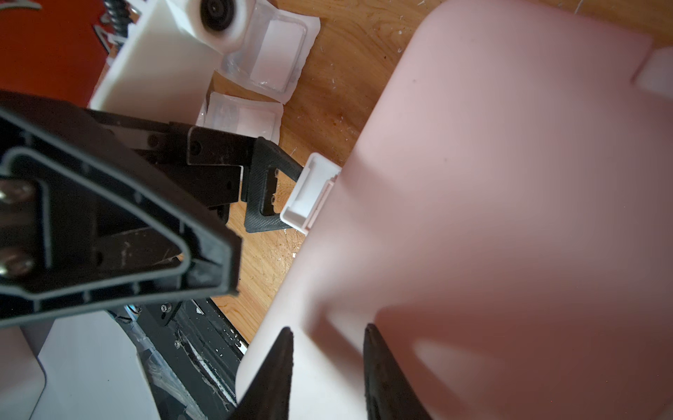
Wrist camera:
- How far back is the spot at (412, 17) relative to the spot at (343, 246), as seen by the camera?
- around 140 mm
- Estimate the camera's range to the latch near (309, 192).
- around 119 mm
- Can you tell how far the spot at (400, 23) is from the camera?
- around 246 mm
